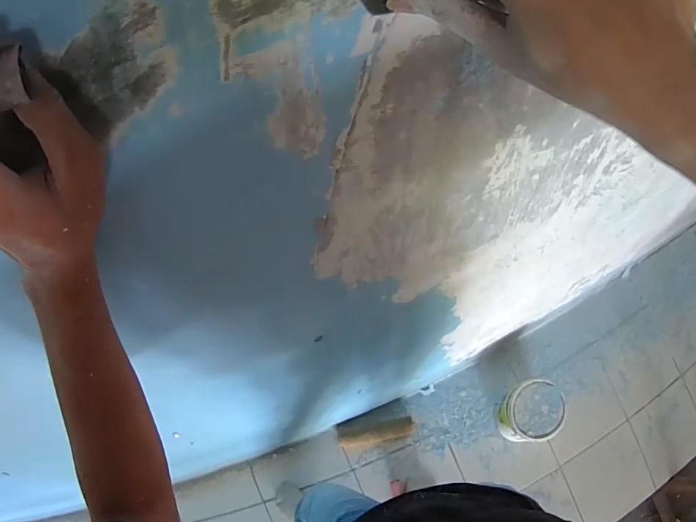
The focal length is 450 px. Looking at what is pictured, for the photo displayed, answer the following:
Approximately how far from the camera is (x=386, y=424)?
4.328ft

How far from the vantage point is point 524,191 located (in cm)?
48.4

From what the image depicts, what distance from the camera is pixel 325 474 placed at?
1.267 m

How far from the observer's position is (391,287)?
55.1cm

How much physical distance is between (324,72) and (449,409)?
1.292 meters

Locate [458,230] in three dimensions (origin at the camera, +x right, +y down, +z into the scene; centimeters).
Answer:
(12.5, -3.4, 49.8)

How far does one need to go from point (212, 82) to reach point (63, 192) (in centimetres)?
9.2

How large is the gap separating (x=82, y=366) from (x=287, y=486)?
120.0 cm

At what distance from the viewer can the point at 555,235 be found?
67.8 cm

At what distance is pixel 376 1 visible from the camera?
0.203m

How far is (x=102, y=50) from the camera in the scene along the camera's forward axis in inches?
6.37

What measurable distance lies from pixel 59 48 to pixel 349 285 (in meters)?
0.383

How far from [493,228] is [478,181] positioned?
0.430 feet

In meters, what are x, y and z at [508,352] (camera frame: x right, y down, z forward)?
(0.540, 0.304, 1.419)

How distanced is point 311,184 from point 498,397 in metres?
1.232

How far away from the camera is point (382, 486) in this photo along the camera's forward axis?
1.267 metres

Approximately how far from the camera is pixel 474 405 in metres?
1.327

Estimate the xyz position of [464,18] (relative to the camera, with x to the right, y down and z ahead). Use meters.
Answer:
(0.053, -0.106, 0.173)
